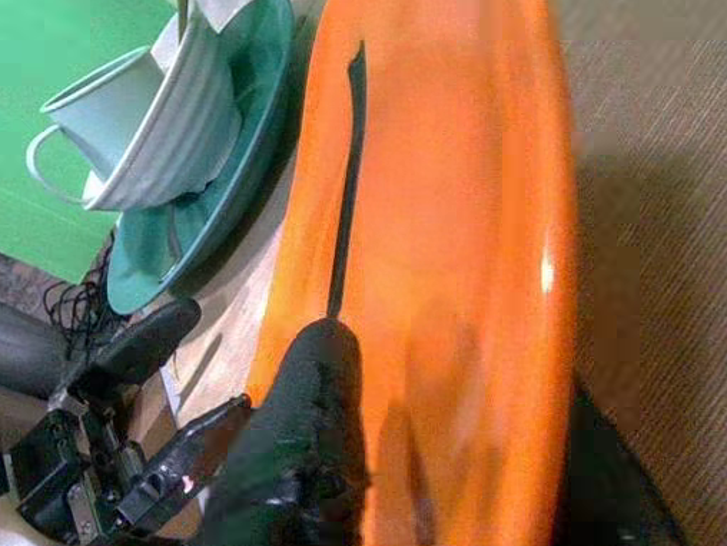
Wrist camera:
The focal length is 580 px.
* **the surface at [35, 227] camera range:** 0.637 m
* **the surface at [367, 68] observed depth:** 0.182 m
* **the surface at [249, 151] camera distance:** 0.302 m
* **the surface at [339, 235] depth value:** 0.197 m
